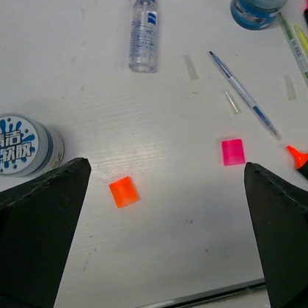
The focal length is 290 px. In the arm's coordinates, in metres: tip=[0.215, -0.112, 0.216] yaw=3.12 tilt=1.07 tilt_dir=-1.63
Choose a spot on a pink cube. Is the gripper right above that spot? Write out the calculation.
Pink cube: at (233, 151)
Where the gripper would land: (159, 179)
Gap right in the image ≈ 0.090 m
Gap up in the image ≈ 0.035 m
Image right, in the arm's axes = (cos(yaw), sin(yaw)) = (cos(3.12), sin(3.12)) = (-1.000, 0.022)
Image up, in the arm's axes = (-sin(yaw), cos(yaw)) = (-0.022, -1.000)
Move = gap right · image right + gap up · image up = 0.090 · (-1.000, 0.022) + 0.035 · (-0.022, -1.000) = (-0.091, -0.033) m
Goal = tip + move = (0.215, -0.112) + (-0.091, -0.033) = (0.124, -0.145) m
Length of the move = √((-0.091)² + (-0.033)²) = 0.097 m
Lined up (within 0.02 m)? 0.097 ≥ 0.02, so no
